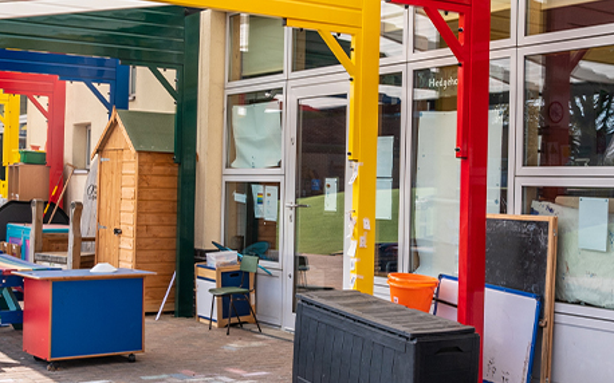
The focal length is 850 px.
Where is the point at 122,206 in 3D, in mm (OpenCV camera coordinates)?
(-2288, 185, 10654)

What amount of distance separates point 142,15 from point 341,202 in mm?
3324

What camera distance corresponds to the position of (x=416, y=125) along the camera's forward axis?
25.8 ft

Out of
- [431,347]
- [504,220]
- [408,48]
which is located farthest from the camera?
[408,48]

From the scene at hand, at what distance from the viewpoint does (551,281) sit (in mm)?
6295

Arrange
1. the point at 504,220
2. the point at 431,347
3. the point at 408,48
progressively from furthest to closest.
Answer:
the point at 408,48
the point at 504,220
the point at 431,347

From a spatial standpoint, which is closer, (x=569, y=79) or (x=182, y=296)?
(x=569, y=79)

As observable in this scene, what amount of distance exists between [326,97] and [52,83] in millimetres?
7346

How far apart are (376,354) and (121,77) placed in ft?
26.2

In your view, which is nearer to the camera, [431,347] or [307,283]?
[431,347]

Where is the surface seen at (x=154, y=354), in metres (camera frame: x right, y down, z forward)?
(-1.44, 1.53, 8.17)

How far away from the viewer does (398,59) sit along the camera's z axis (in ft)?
26.4

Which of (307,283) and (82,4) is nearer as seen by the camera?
(82,4)

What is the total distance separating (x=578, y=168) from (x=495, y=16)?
1515 mm

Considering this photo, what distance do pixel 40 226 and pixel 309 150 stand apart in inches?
208

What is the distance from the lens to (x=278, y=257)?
9.87m

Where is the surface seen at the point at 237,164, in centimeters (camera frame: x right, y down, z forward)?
(-86, -35, 1065)

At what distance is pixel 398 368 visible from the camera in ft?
18.4

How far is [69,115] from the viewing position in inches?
590

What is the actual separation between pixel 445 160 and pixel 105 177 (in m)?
5.29

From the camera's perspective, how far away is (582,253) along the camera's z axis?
6248 millimetres

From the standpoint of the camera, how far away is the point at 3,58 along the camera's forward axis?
12.4m

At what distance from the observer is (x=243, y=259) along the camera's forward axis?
392 inches
